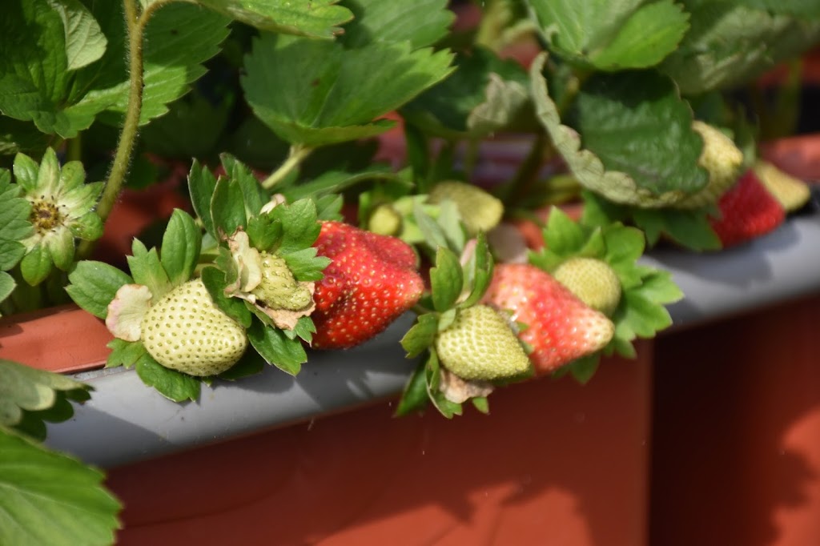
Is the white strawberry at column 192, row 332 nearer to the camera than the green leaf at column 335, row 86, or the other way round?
The white strawberry, it seems.
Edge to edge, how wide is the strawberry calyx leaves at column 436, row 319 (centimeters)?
Something like 4 centimeters.
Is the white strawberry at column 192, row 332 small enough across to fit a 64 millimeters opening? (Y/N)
Y
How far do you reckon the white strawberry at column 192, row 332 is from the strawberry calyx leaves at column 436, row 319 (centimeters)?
That's roughly 8 centimeters.
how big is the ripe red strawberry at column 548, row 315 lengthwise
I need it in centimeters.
around 4 centimeters
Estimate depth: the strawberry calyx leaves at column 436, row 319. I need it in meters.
It's 0.46 meters away.
